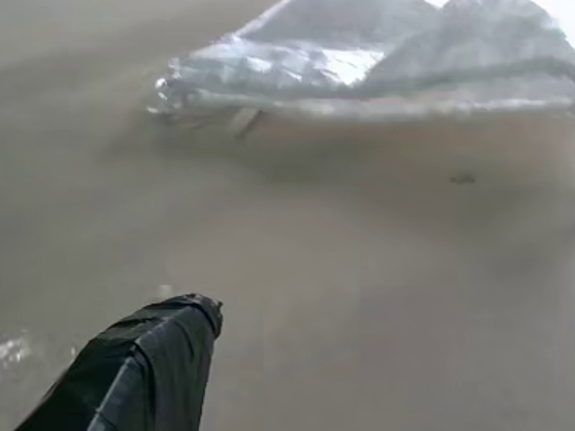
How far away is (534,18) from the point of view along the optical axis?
21.1 centimetres

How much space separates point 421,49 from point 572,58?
57mm

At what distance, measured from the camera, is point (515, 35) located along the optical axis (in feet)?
0.698

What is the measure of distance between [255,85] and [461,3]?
95 mm

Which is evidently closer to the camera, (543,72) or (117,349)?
(117,349)

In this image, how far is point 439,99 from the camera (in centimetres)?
23.4

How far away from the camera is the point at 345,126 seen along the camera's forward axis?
0.252m

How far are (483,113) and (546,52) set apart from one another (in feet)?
0.104

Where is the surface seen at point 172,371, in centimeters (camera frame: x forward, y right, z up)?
(8.0, -1.5, -2.1)

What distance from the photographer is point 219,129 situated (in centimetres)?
27.0

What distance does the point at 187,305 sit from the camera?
96mm

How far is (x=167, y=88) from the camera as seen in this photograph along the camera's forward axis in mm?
296

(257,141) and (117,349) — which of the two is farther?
(257,141)

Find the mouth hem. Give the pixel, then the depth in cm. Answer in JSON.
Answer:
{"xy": [375, 87], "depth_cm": 24.0}

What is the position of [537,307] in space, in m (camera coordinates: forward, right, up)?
(0.157, 0.069, -0.025)

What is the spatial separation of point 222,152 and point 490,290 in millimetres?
132

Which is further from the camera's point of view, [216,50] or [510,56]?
[216,50]

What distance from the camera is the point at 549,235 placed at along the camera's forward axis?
0.582 ft
